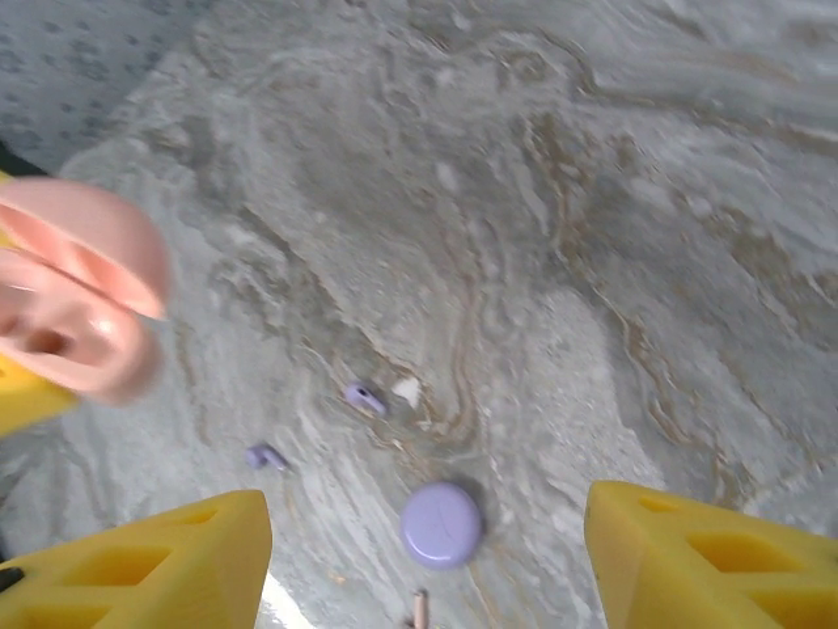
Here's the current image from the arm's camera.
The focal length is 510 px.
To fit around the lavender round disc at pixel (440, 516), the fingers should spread 0.05 m.
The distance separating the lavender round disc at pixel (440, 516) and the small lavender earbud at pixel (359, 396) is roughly 0.10 m.
